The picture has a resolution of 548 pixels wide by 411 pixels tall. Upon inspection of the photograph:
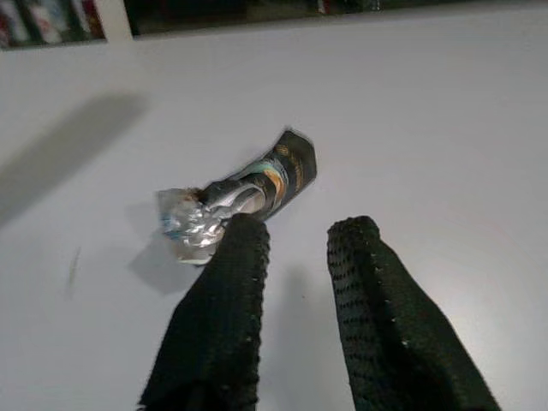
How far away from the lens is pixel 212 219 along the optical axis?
0.585ft

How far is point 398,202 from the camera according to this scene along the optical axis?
228 millimetres

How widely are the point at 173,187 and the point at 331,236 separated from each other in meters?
0.17

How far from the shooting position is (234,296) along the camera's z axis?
6.5 centimetres

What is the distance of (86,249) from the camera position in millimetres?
197

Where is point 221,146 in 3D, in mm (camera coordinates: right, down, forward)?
(-42, -44, 277)

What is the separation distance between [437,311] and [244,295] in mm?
36

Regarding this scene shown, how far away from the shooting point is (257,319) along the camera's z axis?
65mm

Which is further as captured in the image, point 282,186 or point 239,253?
point 282,186

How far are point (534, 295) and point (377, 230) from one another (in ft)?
0.46

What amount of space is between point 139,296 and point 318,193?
4.98 inches

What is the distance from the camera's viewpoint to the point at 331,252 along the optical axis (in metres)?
0.10

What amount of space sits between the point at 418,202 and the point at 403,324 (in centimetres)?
18.3

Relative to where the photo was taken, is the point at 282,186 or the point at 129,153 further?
the point at 129,153

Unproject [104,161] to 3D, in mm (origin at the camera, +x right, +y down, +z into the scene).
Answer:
(-129, -31, 265)

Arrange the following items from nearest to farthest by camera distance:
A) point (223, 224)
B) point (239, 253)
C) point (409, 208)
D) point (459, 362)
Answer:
1. point (459, 362)
2. point (239, 253)
3. point (223, 224)
4. point (409, 208)

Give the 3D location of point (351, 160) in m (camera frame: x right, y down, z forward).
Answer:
(0.058, -0.031, 0.262)

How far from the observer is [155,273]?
185 millimetres

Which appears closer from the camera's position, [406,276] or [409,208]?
[406,276]

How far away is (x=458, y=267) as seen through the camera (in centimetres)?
18.7

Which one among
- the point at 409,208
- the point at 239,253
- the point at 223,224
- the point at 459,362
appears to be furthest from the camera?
the point at 409,208

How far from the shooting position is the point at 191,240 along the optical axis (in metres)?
0.17

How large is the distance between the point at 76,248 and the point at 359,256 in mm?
178
